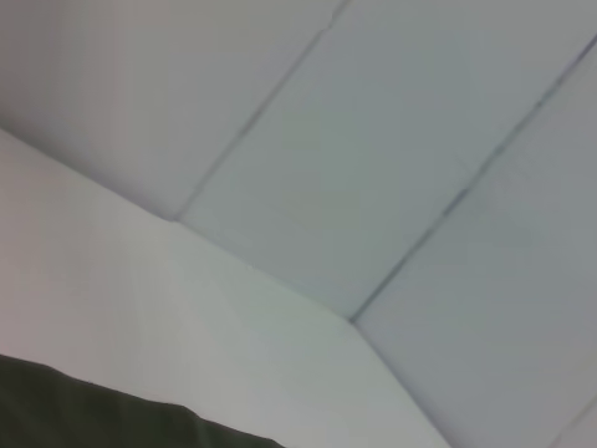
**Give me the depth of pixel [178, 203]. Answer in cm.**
102.2 cm

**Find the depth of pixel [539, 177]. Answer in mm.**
1157 mm

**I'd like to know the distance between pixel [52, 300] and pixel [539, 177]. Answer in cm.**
80.3 cm

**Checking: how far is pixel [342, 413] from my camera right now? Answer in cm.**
84.3 cm

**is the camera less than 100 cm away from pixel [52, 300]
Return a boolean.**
True

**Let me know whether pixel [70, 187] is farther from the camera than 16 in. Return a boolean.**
True

